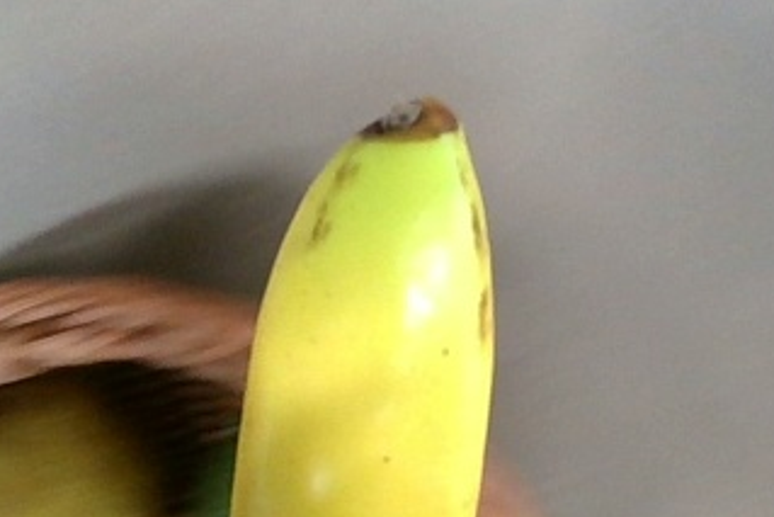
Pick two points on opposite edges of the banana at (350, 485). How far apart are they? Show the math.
Physical span ≈ 3.5 cm
Opposite edges: (235, 473), (476, 498)
Span in the image = √((476 − 235)² + (498 − 473)²) = 242 px
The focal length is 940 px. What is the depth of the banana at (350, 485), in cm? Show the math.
Distance = focal length × physical span / span in the image = 940 × 3.5 / 242 = 13.6 cm
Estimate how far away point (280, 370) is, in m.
0.13
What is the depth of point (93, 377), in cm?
24.7
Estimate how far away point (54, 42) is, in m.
0.26
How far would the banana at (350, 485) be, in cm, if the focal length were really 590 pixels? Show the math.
Distance = focal length × physical span / span in the image = 590 × 3.5 / 242 = 8.5 cm
